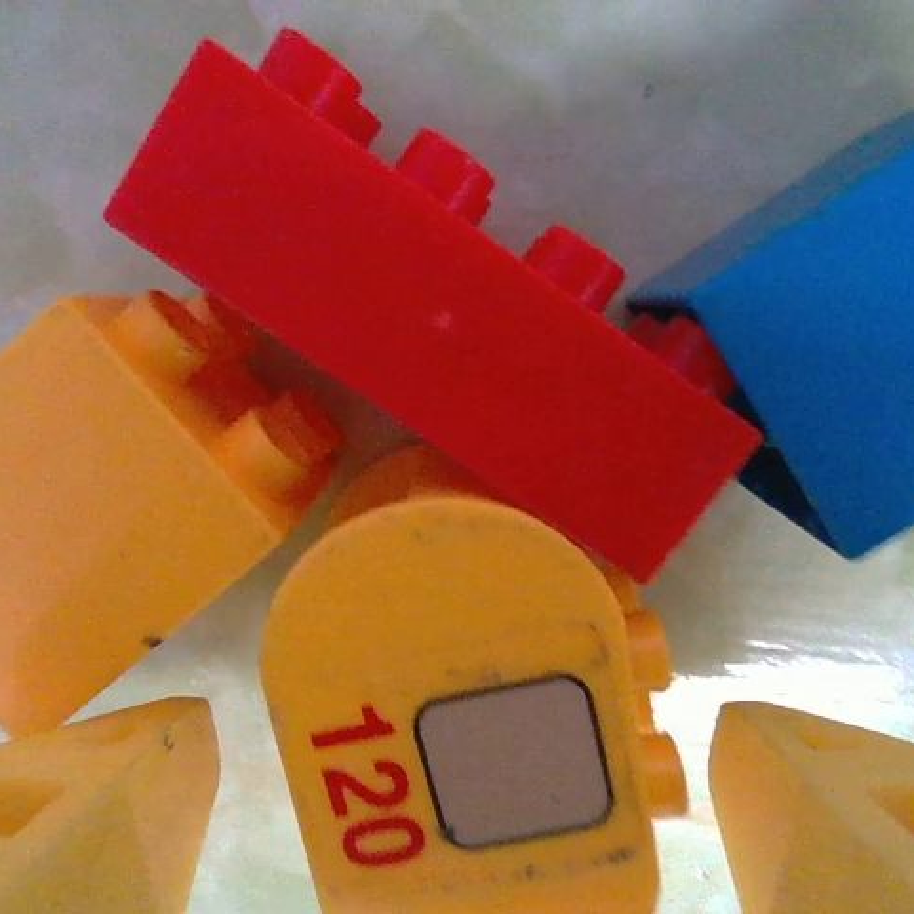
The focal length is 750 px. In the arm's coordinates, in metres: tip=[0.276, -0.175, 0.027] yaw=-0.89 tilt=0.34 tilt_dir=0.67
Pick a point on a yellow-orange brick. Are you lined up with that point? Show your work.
Yellow-orange brick: pixel (44, 524)
Spot straight below the gripper: (461, 690)
Error right in the image ≈ -0.042 m
Error up in the image ≈ 0.025 m
Image right, in the arm's axes = (cos(yaw), sin(yaw)) = (cos(-0.89), sin(-0.89)) = (0.629, -0.777)
Image up, in the arm's axes = (-sin(yaw), cos(yaw)) = (0.777, 0.629)
Move = error right × image right + error up × image up = -0.042 × (0.629, -0.777) + 0.025 × (0.777, 0.629) = (-0.007, 0.048) m
New position = tip + move = (0.276, -0.175) + (-0.007, 0.048) = (0.269, -0.127) m
Distance to move = √((-0.007)² + 0.048²) = 0.049 m
Lined up (within 0.02 m)? 0.049 ≥ 0.02, so no
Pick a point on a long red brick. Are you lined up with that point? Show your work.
Long red brick: pixel (416, 324)
Spot straight below the gripper: (461, 690)
Error right in the image ≈ -0.005 m
Error up in the image ≈ 0.045 m
Image right, in the arm's axes = (cos(yaw), sin(yaw)) = (cos(-0.89), sin(-0.89)) = (0.629, -0.777)
Image up, in the arm's axes = (-sin(yaw), cos(yaw)) = (0.777, 0.629)
Move = error right × image right + error up × image up = -0.005 × (0.629, -0.777) + 0.045 × (0.777, 0.629) = (0.032, 0.032) m
New position = tip + move = (0.276, -0.175) + (0.032, 0.032) = (0.308, -0.143) m
Distance to move = √(0.032² + 0.032²) = 0.045 m
Lined up (within 0.02 m)? 0.045 ≥ 0.02, so no
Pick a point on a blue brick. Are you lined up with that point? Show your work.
Blue brick: pixel (911, 324)
Spot straight below the gripper: (461, 690)
Error right in the image ≈ 0.041 m
Error up in the image ≈ 0.046 m
Image right, in the arm's axes = (cos(yaw), sin(yaw)) = (cos(-0.89), sin(-0.89)) = (0.629, -0.777)
Image up, in the arm's axes = (-sin(yaw), cos(yaw)) = (0.777, 0.629)
Move = error right × image right + error up × image up = 0.041 × (0.629, -0.777) + 0.046 × (0.777, 0.629) = (0.062, -0.003) m
New position = tip + move = (0.276, -0.175) + (0.062, -0.003) = (0.338, -0.178) m
Distance to move = √(0.062² + (-0.003)²) = 0.062 m
Lined up (within 0.02 m)? 0.062 ≥ 0.02, so no
